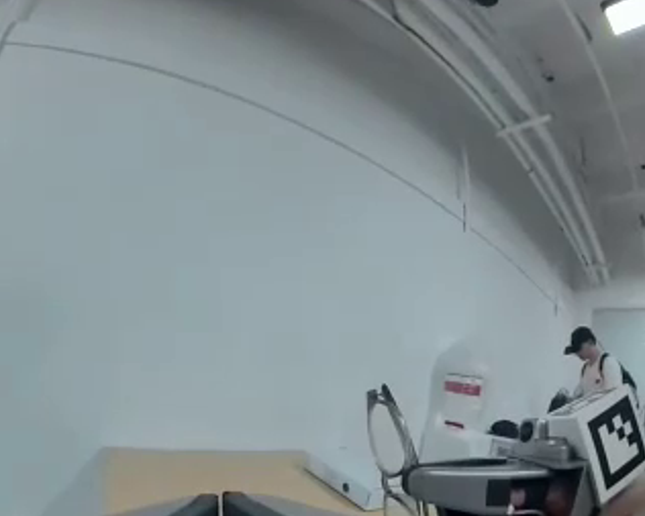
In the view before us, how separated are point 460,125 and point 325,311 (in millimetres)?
2114

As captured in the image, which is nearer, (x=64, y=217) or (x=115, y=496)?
(x=115, y=496)

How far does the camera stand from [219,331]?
3.244 feet

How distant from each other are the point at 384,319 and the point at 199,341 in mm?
917

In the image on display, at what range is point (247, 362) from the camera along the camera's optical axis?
3.383 ft

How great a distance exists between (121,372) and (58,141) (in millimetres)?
815

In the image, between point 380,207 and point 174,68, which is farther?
point 380,207

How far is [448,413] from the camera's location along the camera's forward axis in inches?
62.74

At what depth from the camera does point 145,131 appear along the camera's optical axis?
0.98 metres

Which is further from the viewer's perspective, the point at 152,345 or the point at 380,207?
the point at 380,207

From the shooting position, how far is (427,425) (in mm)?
1628

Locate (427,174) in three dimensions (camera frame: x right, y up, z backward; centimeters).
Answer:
(65.7, 52.2, -203.0)

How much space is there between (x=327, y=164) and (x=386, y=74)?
1.04m

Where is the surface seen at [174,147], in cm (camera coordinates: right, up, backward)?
(-50.4, 42.5, -103.7)

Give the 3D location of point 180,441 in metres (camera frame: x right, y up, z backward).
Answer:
(-0.436, -0.599, -0.810)

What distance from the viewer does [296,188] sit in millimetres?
1338

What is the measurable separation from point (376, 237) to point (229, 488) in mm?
1274

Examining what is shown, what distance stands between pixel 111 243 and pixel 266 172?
2.212 feet

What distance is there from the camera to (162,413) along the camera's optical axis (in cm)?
79.8

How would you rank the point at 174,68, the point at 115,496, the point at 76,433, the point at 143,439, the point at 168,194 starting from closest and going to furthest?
the point at 115,496 → the point at 76,433 → the point at 143,439 → the point at 168,194 → the point at 174,68

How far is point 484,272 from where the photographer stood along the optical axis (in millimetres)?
2319

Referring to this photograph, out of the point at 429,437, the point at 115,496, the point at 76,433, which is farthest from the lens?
the point at 429,437

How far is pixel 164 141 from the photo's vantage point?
40.05 inches
